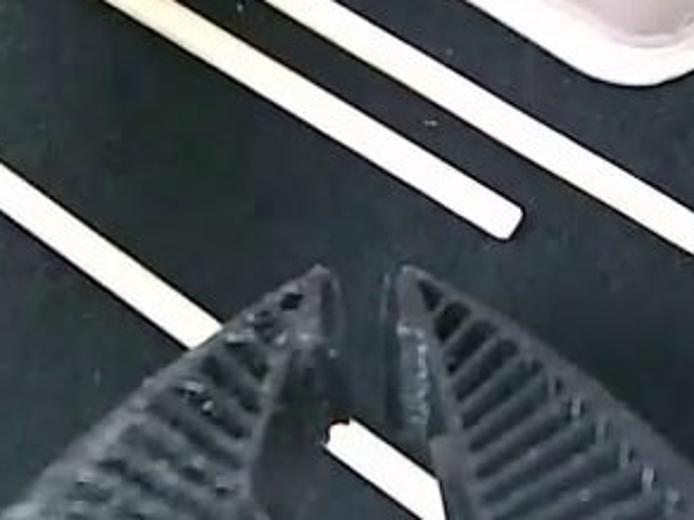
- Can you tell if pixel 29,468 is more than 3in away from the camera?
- yes
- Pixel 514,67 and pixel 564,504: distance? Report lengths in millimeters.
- approx. 93mm
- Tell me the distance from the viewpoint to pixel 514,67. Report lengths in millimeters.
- approx. 171mm
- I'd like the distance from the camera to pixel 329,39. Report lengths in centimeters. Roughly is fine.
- approx. 17cm
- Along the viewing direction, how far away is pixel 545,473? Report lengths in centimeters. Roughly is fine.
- approx. 10cm
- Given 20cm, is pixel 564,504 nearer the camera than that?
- yes
